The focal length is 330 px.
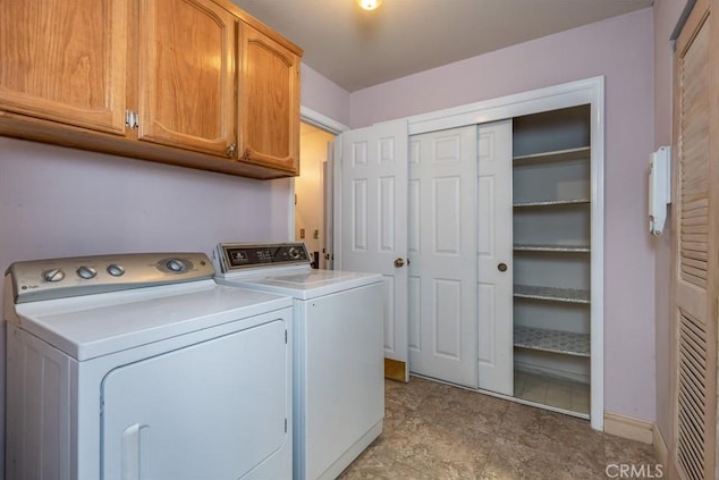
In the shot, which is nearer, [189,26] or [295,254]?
[189,26]

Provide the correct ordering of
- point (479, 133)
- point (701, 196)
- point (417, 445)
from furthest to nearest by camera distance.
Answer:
point (479, 133), point (417, 445), point (701, 196)

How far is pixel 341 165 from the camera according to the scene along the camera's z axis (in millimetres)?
2931

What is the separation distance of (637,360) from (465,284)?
1.06 meters

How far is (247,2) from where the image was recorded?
1889mm

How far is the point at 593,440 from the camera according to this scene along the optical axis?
1.90 m

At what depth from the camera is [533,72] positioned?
2252 millimetres

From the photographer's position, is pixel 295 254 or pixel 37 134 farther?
pixel 295 254

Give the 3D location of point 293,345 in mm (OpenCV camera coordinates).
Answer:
(-276, 438, 1382)

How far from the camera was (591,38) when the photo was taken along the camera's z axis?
81.0 inches

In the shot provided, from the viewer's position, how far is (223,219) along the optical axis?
198cm

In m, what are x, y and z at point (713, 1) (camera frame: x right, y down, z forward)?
(1.10, -0.74, 1.03)

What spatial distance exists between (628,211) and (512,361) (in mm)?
1226

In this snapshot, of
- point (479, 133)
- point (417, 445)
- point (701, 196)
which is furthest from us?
point (479, 133)

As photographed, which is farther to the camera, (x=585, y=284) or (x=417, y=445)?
(x=585, y=284)

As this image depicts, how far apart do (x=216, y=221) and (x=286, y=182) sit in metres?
0.63

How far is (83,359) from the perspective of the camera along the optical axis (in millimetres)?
788

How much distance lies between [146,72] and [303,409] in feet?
4.81

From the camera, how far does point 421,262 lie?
2.72m

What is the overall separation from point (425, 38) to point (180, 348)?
7.52 feet

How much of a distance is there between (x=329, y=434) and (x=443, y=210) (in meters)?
1.75

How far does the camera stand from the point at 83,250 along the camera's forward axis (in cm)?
141

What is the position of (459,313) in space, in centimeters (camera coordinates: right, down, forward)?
(77, 56, 255)
